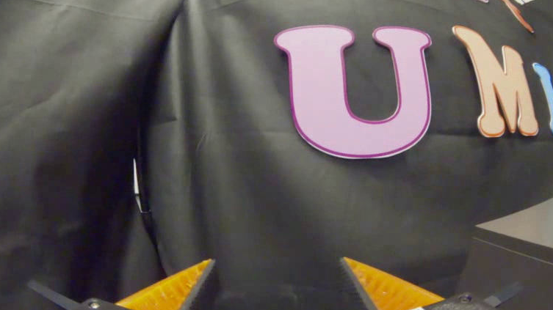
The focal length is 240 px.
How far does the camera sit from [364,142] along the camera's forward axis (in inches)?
12.22

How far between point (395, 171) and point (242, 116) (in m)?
0.233

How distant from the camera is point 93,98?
250 millimetres

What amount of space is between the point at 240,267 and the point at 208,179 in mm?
160

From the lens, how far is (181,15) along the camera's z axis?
1.211 feet

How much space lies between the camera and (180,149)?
0.344 m

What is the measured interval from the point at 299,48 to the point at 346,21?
0.106m

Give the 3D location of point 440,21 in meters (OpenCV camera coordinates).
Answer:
(0.304, -0.298, 0.304)

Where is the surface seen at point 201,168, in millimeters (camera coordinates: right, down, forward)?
(-110, 23, 340)

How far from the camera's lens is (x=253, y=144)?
0.332 meters

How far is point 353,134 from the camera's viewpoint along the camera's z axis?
31.3cm

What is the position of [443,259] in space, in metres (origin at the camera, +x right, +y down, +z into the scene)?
(0.265, 0.188, 0.279)

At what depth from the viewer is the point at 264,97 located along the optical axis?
0.338m

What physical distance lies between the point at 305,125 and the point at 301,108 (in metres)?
0.029

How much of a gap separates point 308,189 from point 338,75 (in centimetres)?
18.9

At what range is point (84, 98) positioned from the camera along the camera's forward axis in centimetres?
23.7

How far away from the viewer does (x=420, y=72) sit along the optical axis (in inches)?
11.74

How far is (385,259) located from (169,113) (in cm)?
41.4
